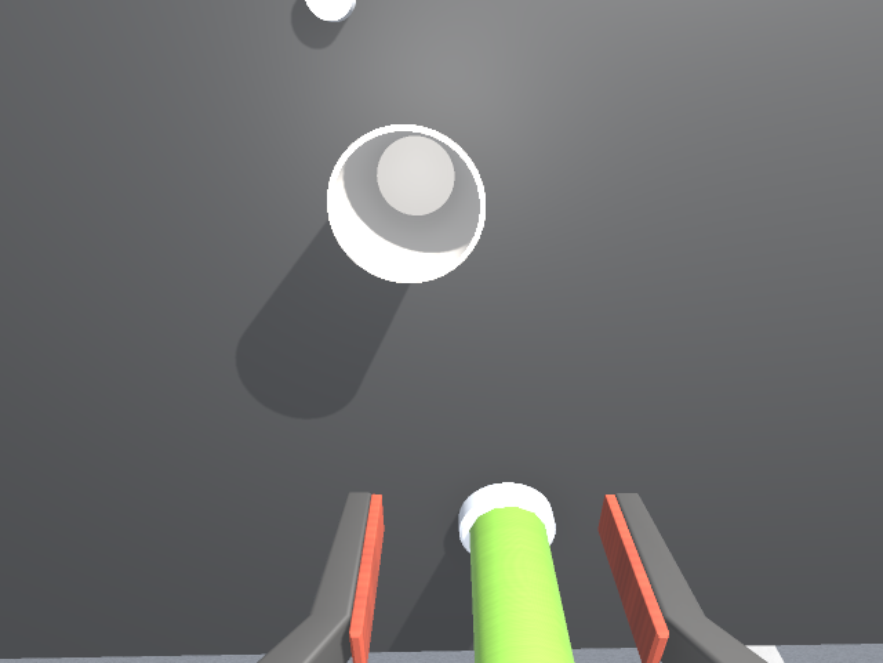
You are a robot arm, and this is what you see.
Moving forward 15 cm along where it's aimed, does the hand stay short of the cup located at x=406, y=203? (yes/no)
yes
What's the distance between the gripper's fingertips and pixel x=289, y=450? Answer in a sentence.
From the end effector fingertips to pixel x=289, y=450 it is 39.1 cm.
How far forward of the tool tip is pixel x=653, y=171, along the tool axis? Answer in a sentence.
The along-axis distance from the fingertips to pixel x=653, y=171 works out to 27.9 cm.
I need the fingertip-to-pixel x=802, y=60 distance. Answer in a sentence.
Measured from the fingertips, pixel x=802, y=60 is 35.8 cm away.
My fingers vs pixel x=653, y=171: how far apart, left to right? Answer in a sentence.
The left/right displacement of pixel x=653, y=171 relative to the tool tip is 13.1 cm to the right.
